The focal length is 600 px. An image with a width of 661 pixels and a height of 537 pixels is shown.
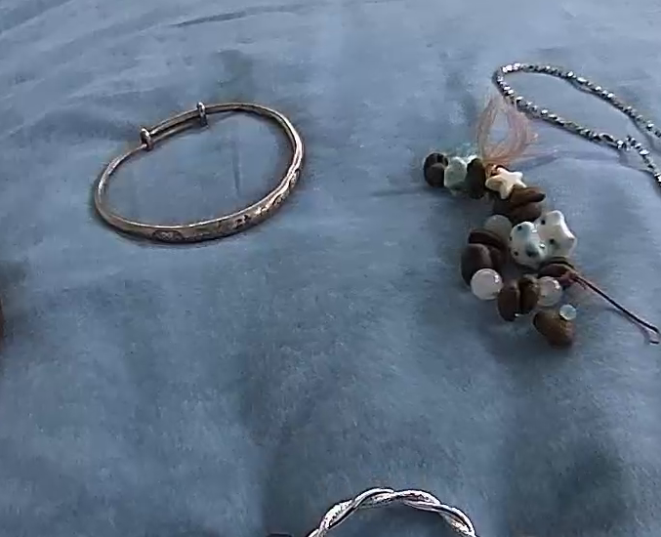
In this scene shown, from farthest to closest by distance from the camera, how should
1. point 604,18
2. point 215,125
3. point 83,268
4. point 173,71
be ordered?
point 604,18
point 173,71
point 215,125
point 83,268

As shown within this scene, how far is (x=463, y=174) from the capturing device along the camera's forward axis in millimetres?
177

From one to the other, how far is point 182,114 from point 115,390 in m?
0.12

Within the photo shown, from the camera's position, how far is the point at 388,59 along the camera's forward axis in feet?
0.81

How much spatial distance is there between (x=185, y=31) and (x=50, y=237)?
0.498ft

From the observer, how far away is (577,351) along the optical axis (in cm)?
13.8

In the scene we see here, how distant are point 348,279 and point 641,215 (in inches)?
3.81

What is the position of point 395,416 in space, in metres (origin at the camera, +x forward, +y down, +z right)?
(0.130, 0.033, 0.014)

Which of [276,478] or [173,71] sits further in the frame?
[173,71]

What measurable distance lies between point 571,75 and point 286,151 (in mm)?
138

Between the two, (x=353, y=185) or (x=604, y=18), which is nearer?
(x=353, y=185)

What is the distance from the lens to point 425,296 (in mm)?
153

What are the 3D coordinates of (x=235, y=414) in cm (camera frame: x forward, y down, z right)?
(13.2, 3.2, -2.2)

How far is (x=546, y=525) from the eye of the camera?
0.11m

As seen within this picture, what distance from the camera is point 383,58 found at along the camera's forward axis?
0.818ft

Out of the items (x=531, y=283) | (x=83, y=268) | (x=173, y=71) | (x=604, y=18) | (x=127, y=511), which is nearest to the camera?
(x=127, y=511)

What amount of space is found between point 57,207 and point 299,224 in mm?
83

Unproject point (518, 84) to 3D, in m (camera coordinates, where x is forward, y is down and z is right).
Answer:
(0.236, -0.080, 0.076)

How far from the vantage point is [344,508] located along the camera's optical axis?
0.373ft

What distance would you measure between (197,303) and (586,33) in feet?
0.86

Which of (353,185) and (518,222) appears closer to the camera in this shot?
(518,222)

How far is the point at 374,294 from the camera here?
0.506 feet

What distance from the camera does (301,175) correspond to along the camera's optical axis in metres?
0.19
